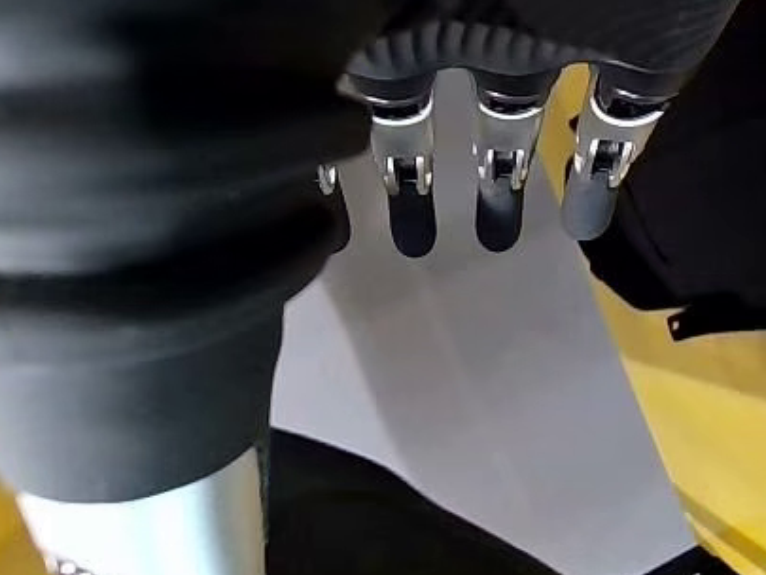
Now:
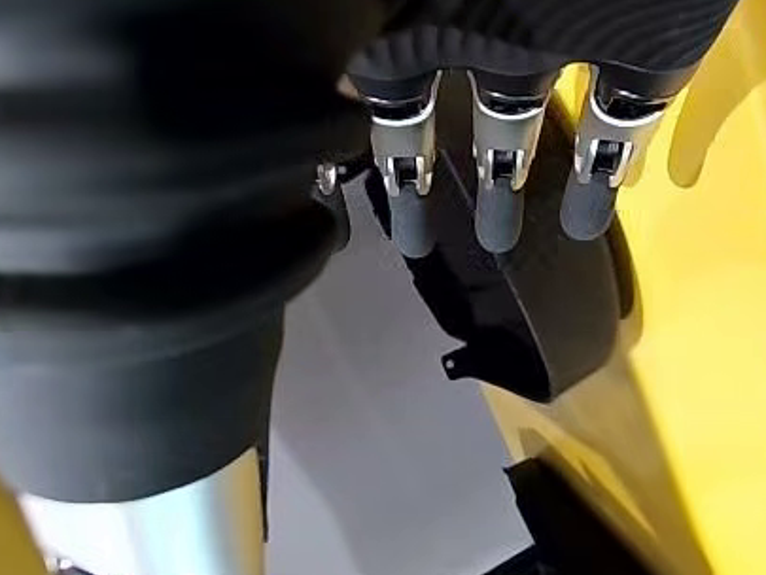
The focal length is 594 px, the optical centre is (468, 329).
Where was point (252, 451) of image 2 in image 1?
on the gripper
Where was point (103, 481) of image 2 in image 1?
on the gripper
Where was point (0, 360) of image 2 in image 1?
on the gripper
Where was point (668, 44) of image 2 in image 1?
on the gripper
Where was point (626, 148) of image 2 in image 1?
on the gripper
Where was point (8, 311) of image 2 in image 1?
on the gripper
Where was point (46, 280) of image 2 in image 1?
on the gripper
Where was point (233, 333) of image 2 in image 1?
on the gripper
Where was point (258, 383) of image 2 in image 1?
on the gripper
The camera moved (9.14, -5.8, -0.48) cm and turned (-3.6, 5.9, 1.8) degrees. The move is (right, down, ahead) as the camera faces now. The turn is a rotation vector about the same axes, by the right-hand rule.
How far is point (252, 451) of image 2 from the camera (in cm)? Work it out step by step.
Same point in image 1: it moves with the camera, so can't triangulate
Depth ≈ 7.0 cm
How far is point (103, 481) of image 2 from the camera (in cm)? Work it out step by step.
Same point in image 1: it moves with the camera, so can't triangulate
Depth ≈ 6.1 cm
